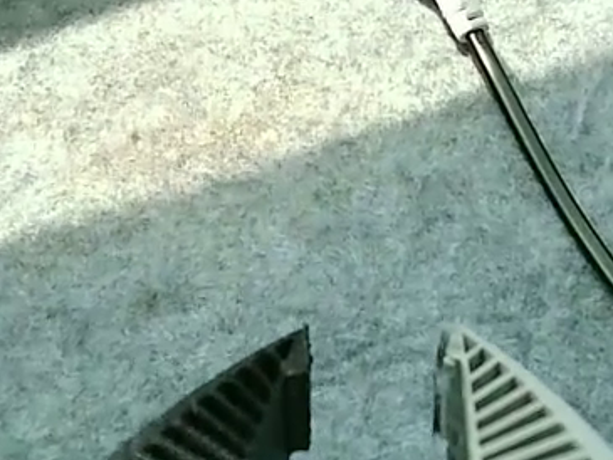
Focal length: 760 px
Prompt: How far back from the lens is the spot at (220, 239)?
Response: The spot at (220, 239) sits about 20.0 centimetres away.

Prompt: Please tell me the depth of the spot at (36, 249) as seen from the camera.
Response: The spot at (36, 249) sits about 20.8 centimetres away.

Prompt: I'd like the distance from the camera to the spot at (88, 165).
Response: 21.6 centimetres, roughly.

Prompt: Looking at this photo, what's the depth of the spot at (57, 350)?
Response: Looks like 19.6 centimetres.

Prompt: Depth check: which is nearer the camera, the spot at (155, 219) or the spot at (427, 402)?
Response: The closer one is the spot at (427, 402).

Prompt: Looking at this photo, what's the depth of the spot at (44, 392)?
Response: Depth: 19.2 centimetres.

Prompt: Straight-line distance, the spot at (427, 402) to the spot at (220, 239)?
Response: Around 6.8 centimetres, point to point.

